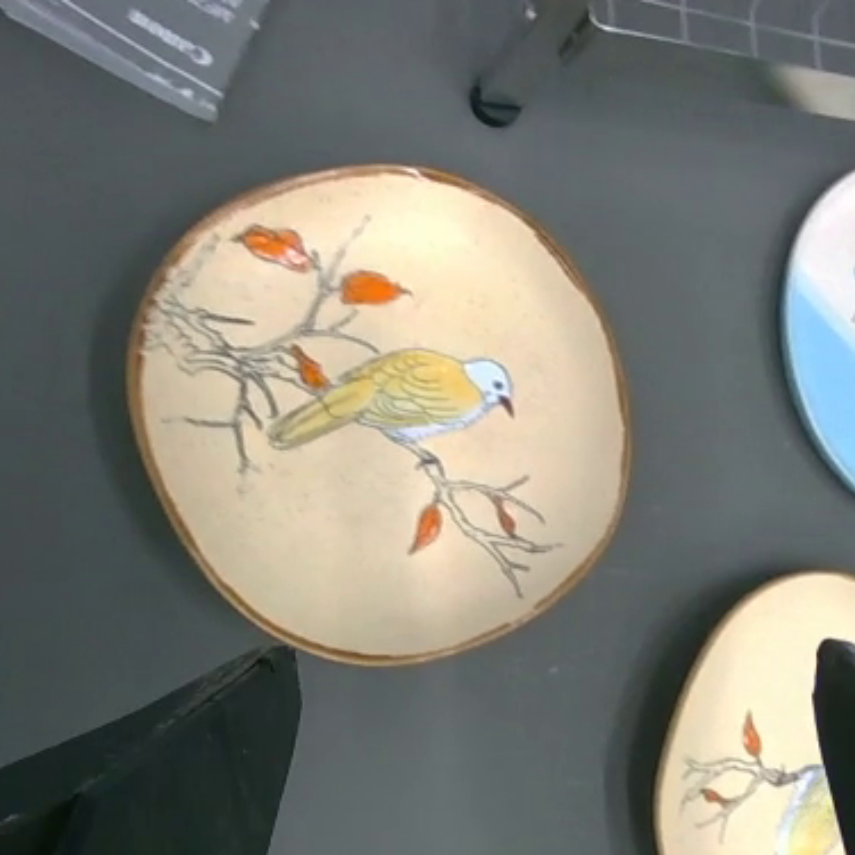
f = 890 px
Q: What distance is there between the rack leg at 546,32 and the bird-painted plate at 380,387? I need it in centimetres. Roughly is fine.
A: Somewhere around 16 cm.
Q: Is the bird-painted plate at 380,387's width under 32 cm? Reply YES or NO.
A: YES.
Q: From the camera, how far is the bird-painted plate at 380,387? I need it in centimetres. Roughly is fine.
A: It's about 37 cm away.
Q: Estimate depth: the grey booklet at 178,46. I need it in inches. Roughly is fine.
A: I'd estimate 13 in.
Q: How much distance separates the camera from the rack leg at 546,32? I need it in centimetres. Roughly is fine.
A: 35 cm, roughly.
